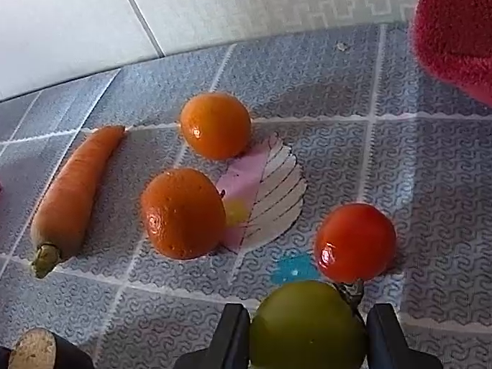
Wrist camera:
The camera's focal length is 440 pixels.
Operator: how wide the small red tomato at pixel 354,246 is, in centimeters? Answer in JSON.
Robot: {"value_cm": 2.9}
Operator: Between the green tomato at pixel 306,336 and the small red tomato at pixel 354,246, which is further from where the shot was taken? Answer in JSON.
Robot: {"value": "small red tomato"}
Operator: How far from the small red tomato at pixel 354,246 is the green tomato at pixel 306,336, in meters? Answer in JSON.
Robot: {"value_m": 0.052}
